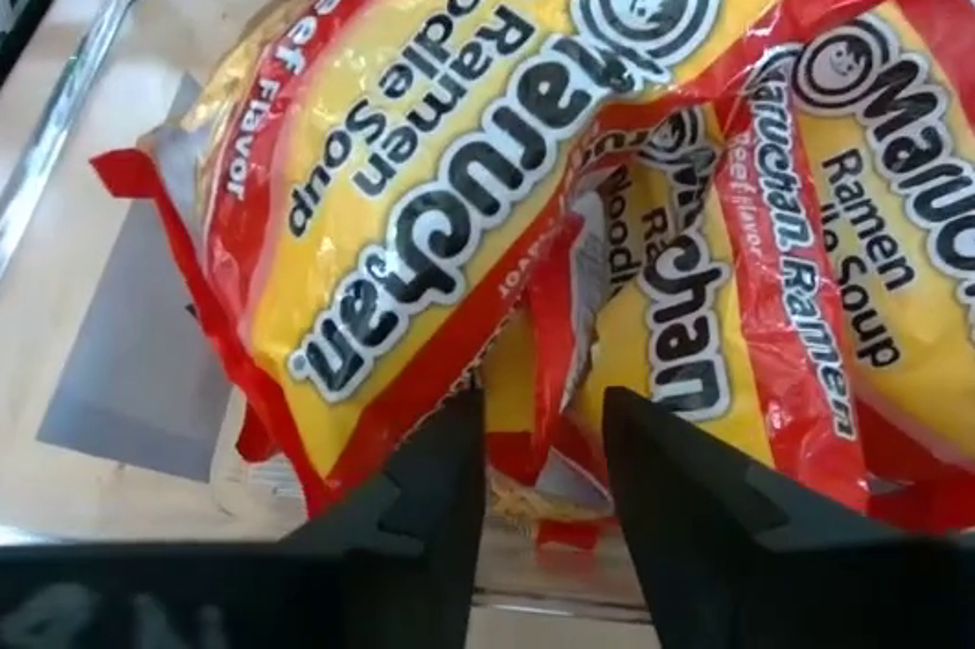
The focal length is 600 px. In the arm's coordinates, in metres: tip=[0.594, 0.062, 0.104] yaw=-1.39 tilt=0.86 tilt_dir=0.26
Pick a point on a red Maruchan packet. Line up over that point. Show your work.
Red Maruchan packet: pixel (937, 85)
Spot straight below the gripper: (546, 449)
Error right in the picture ≈ 0.089 m
Error up in the picture ≈ 0.070 m
Picture right, in the arm's axes = (cos(yaw), sin(yaw)) = (cos(-1.39), sin(-1.39)) = (0.180, -0.984)
Picture up, in the arm's axes = (-sin(yaw), cos(yaw)) = (0.984, 0.180)
Move = error right * picture right + error up * picture up = 0.089 * (0.180, -0.984) + 0.070 * (0.984, 0.180) = (0.085, -0.075) m
Goal = tip + move = (0.594, 0.062) + (0.085, -0.075) = (0.679, -0.013) m
Distance to move = sqrt(0.085^2 + (-0.075)^2) = 0.113 m
Already lined up (within 0.02 m)? 0.113 >= 0.02, so no
